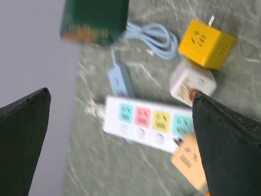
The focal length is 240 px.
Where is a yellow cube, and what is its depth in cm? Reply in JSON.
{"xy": [206, 44], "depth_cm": 36.6}
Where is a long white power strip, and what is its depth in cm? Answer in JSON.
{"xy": [149, 120], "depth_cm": 44.7}
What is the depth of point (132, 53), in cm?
56.7
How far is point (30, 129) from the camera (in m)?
0.118
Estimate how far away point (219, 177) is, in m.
0.103
